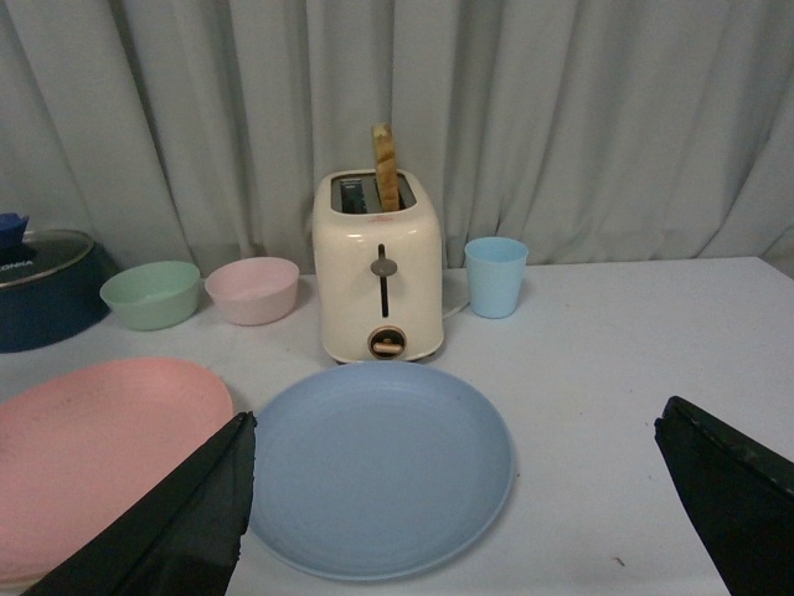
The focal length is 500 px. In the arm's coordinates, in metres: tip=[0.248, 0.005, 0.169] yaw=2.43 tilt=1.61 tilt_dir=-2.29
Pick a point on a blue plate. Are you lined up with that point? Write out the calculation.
Blue plate: pixel (372, 465)
Spot straight below the gripper: below the image
Offset right in the image: about -0.036 m
Offset up in the image: about 0.227 m
Image right, in the arm's axes = (cos(yaw), sin(yaw)) = (cos(2.43), sin(2.43)) = (-0.757, 0.653)
Image up, in the arm's axes = (-sin(yaw), cos(yaw)) = (-0.653, -0.757)
Move = offset right * image right + offset up * image up = -0.036 * (-0.757, 0.653) + 0.227 * (-0.653, -0.757) = (-0.121, -0.195) m
Target = tip + move = (0.248, 0.005) + (-0.121, -0.195) = (0.127, -0.190) m
Distance to move = sqrt((-0.121)^2 + (-0.195)^2) = 0.229 m
Lined up (within 0.02 m)? 0.229 >= 0.02, so no
